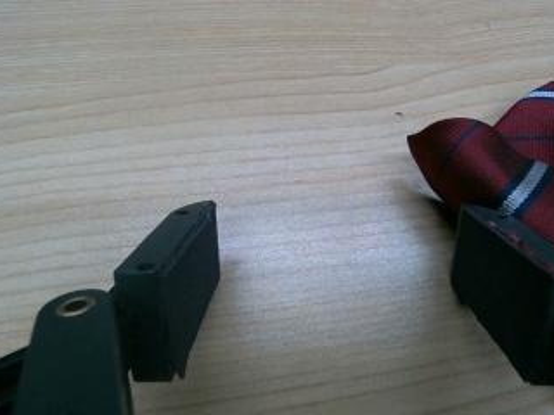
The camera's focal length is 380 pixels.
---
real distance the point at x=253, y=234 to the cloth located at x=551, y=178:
3 in.
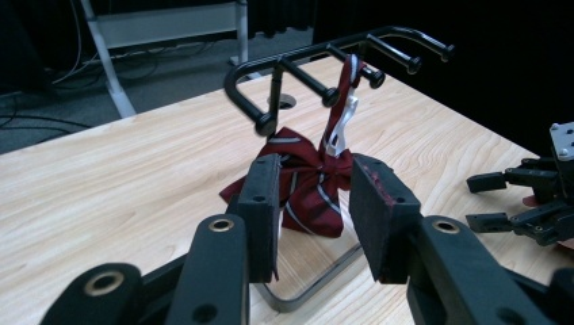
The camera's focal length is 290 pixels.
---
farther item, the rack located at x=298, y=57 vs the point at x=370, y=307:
The point at x=370, y=307.
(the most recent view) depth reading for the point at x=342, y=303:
11 in.
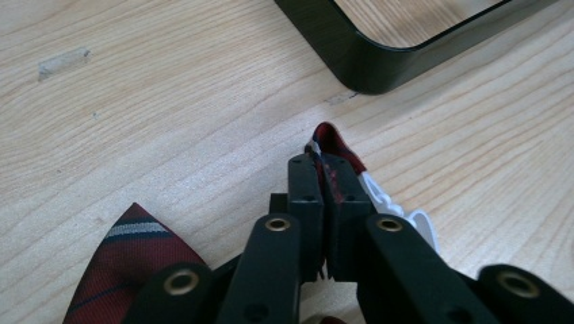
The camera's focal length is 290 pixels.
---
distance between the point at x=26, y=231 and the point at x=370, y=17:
7 in.
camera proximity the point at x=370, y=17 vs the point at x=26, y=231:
The point at x=26, y=231.
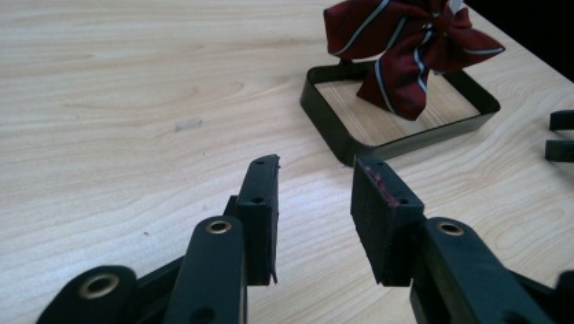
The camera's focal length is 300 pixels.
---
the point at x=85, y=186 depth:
7 in.
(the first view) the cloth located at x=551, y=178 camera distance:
4 in.
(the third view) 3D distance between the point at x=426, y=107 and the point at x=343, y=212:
4 in.
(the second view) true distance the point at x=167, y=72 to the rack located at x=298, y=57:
70 in.
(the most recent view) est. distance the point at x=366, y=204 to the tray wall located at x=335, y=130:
6 in.
